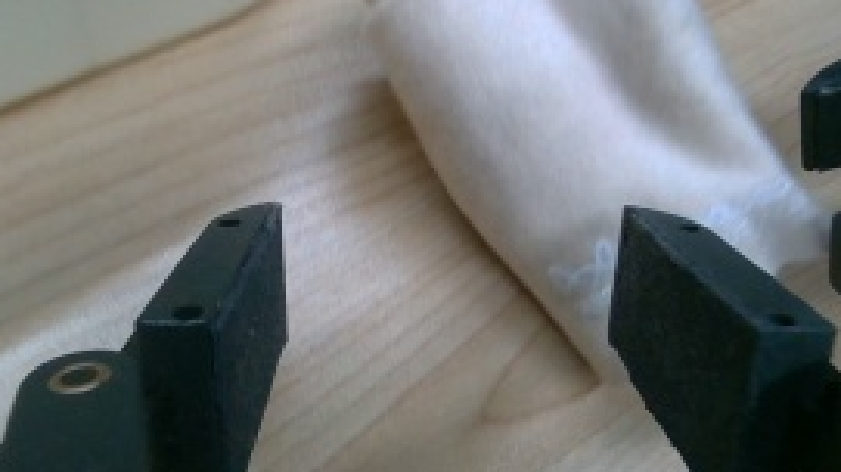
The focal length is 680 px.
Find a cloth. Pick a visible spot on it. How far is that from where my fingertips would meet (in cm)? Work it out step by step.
Where the fingertips would meet: at (442, 262), depth ≈ 11.4 cm
Cloth: at (563, 79), depth ≈ 11.7 cm
Forward = object depth − fingertip depth = 11.7 − 11.4 = 0.3 cm
Right of the fingertips ≈ 2.1 cm
Down from the fingertips ≈ -3.2 cm
Total distance = √(forward² + right² + down²) = √(0.3² + 2.1² + (-3.2)²) = 3.8 cm
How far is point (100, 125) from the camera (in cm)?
13.2
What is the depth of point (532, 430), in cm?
11.9
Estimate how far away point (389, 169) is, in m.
0.14
